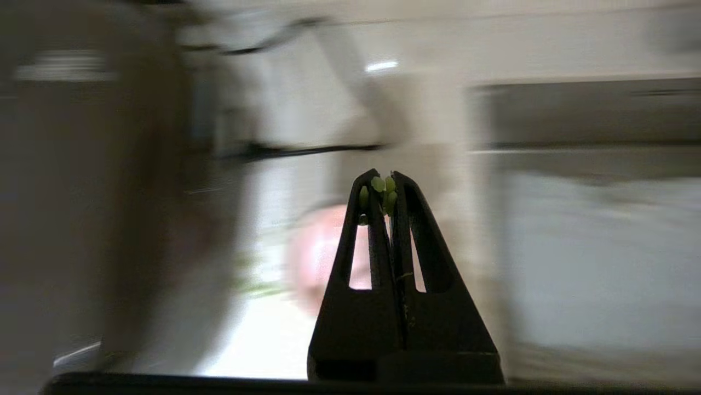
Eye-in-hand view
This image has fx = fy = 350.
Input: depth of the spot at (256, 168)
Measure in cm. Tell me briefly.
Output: The spot at (256, 168) lies at roughly 43.8 centimetres from the camera.
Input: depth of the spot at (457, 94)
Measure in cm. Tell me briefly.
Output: The spot at (457, 94) lies at roughly 44.8 centimetres from the camera.
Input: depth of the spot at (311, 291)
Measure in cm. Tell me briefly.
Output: The spot at (311, 291) lies at roughly 39.5 centimetres from the camera.
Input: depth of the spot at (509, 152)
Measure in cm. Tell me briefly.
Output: The spot at (509, 152) lies at roughly 46.9 centimetres from the camera.
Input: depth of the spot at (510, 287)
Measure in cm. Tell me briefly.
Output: The spot at (510, 287) lies at roughly 44.7 centimetres from the camera.
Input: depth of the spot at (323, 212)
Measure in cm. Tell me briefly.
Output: The spot at (323, 212) lies at roughly 41.4 centimetres from the camera.
